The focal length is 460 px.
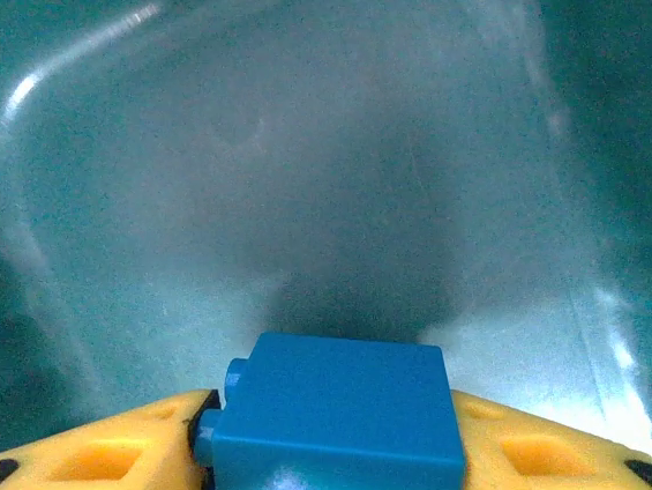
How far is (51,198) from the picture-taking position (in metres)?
0.112

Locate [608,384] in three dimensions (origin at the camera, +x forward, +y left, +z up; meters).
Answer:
(0.108, -0.067, -0.033)

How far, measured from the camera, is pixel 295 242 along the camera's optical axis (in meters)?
0.110

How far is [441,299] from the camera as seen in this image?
109mm

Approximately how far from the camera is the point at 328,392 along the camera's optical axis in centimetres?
7.7

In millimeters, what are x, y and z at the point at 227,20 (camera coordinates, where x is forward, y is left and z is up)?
(99, 22, 49)

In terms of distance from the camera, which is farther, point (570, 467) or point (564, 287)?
point (564, 287)

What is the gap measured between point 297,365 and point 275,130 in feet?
0.176

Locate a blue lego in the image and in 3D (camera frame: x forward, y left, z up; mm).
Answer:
(337, 403), at (74, -2, -26)

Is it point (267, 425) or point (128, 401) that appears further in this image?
point (128, 401)

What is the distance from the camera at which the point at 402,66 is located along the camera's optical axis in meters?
0.099

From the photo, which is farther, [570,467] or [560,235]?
[560,235]

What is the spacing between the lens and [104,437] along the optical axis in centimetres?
7.0

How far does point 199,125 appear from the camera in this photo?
0.106 m

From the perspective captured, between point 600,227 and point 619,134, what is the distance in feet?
0.070

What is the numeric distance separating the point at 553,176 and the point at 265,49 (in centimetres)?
6.9

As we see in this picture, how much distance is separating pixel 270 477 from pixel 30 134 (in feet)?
0.306

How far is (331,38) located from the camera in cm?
9.9
